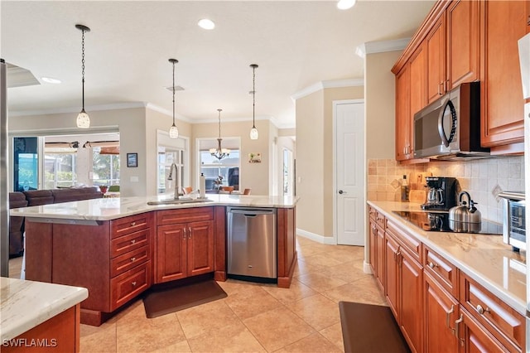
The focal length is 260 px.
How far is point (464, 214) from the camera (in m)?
1.59
